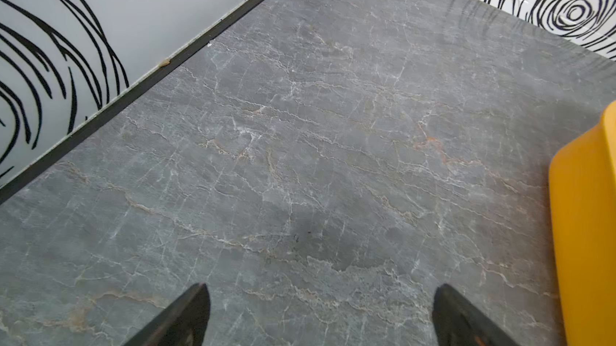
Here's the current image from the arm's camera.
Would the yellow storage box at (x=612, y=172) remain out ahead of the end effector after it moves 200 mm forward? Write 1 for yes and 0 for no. 0
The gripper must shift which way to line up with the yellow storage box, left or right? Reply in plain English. Aligning the TCP with the yellow storage box requires a shift to the right.
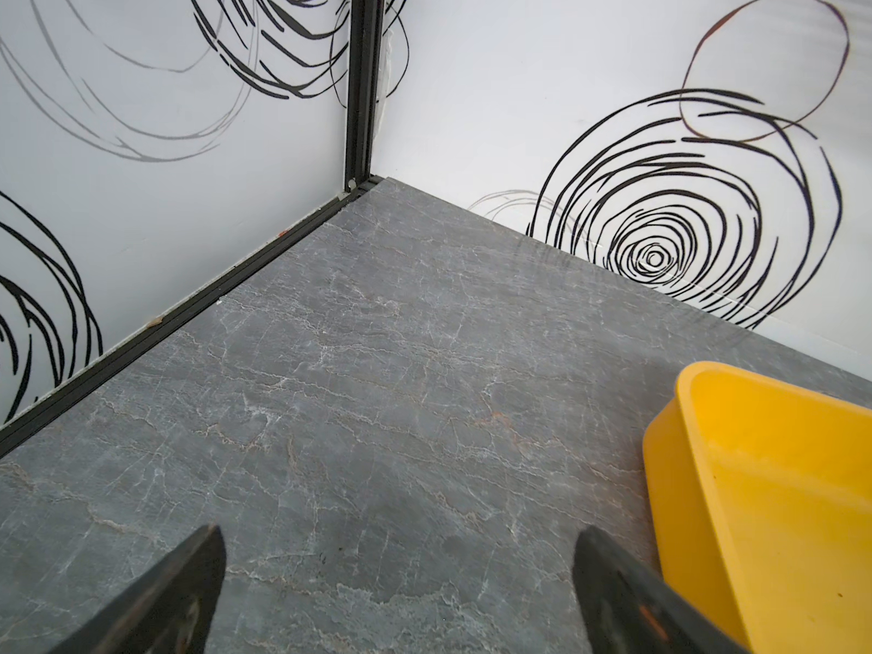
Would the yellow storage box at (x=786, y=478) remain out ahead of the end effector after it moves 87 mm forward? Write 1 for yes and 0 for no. 1
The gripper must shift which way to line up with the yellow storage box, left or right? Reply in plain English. Aligning the TCP with the yellow storage box requires a shift to the right.
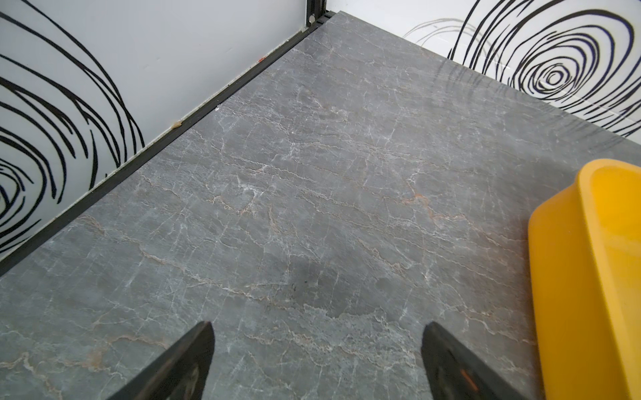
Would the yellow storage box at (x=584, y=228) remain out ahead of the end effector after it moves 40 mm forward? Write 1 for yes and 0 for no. 1
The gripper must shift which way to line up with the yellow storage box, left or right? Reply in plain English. Aligning the TCP with the yellow storage box requires a shift to the right.
